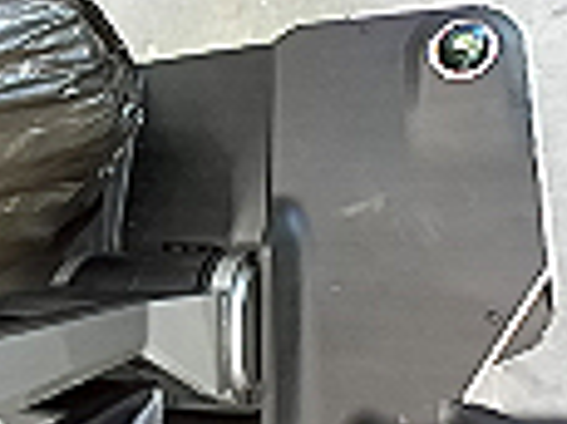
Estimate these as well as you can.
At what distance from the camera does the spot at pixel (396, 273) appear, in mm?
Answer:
391 millimeters or so.
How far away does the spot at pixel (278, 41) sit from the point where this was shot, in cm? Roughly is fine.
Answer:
Somewhere near 42 centimeters.
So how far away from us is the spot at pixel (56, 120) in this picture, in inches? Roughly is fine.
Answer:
Looks like 11 inches.
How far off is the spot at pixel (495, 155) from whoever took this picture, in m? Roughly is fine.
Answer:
0.39 meters.
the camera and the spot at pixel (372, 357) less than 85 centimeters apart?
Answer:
yes
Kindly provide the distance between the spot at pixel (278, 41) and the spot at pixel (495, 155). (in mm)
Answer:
It comes to 215 millimeters.
